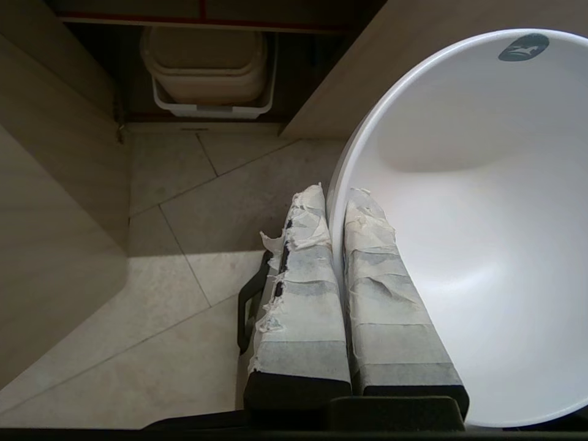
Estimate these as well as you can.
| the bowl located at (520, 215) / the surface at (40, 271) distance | 23.7in |
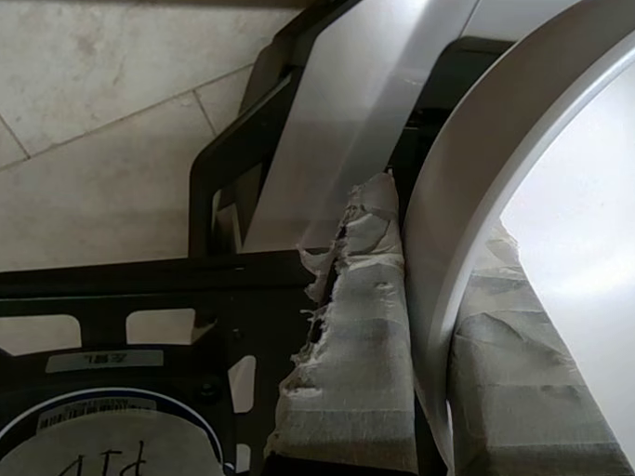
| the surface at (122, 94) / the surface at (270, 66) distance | 8.7in |
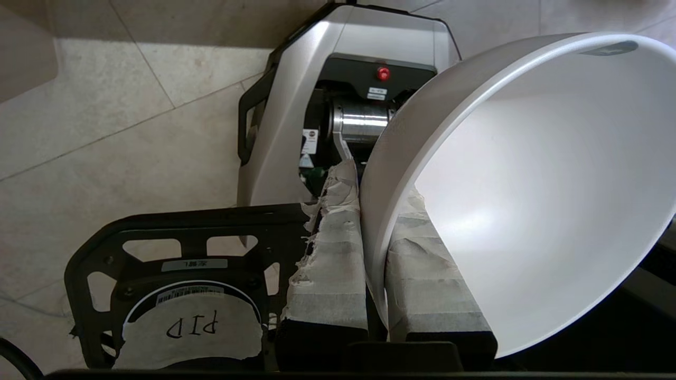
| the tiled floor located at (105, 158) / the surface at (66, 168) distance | 3.9in |
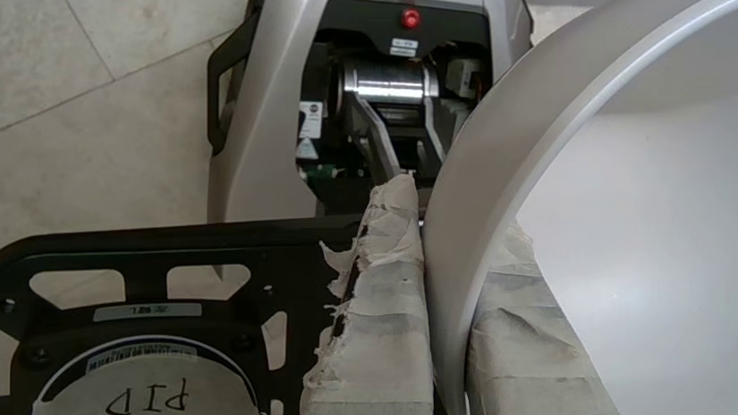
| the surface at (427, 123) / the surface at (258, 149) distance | 10.6in |
